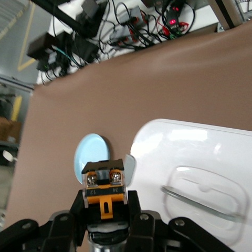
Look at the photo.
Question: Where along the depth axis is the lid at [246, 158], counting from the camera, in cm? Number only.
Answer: 28.1

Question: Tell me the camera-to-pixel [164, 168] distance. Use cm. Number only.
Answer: 36.4

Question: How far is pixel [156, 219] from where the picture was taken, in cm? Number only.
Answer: 12.2

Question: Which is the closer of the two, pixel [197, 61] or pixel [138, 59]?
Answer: pixel [197, 61]

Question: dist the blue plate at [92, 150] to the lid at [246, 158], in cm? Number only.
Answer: 53.0

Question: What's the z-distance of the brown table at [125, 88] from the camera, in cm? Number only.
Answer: 69.7

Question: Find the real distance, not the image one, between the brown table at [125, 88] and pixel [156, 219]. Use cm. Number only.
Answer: 60.4

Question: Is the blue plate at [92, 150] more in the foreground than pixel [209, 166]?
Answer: no

